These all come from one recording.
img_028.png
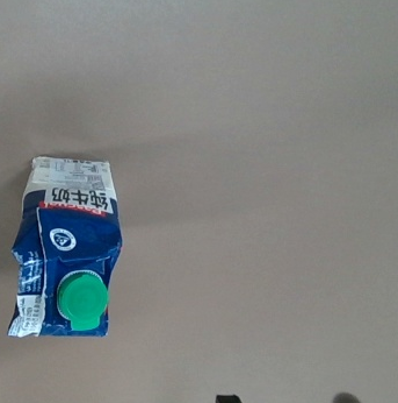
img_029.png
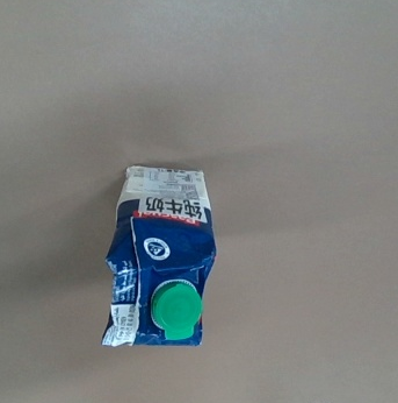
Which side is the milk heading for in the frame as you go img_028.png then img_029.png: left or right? Right.
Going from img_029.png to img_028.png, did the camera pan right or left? Right.
